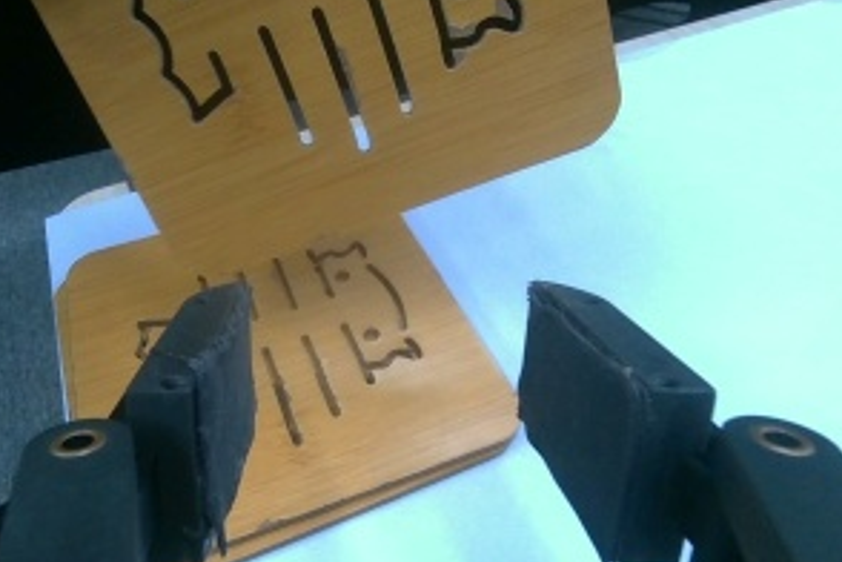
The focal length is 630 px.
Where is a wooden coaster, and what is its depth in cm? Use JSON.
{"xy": [322, 81], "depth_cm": 17.2}
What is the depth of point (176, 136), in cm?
17.7
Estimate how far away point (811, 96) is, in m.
0.321
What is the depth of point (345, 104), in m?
0.176
